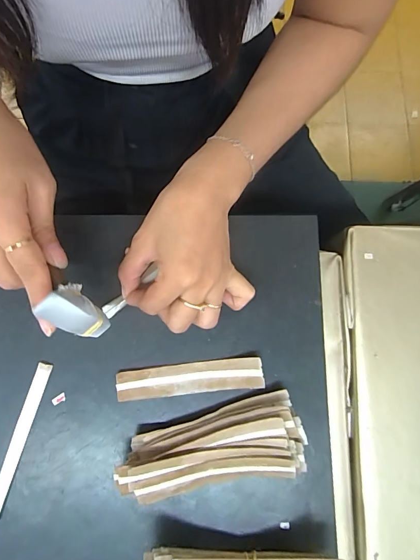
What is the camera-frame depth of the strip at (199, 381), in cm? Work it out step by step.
Edge pixels: (115, 386), (262, 371)
Real span parallel to the image plane ≈ 12.3 cm
Apparent span = √((262 − 115)² + (386 − 371)²) = 148 px
Focal length ≈ 340 px
Depth = focal length × real span / apparent span = 340 × 12.3 / 148 = 28.3 cm
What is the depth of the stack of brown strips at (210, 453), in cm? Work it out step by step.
Edge pixels: (112, 474), (304, 428)
Real span parallel to the image plane ≈ 15.1 cm
Apparent span = √((304 − 112)² + (474 − 428)²) = 197 px
Depth = focal length × real span / apparent span = 340 × 15.1 / 197 = 26.1 cm
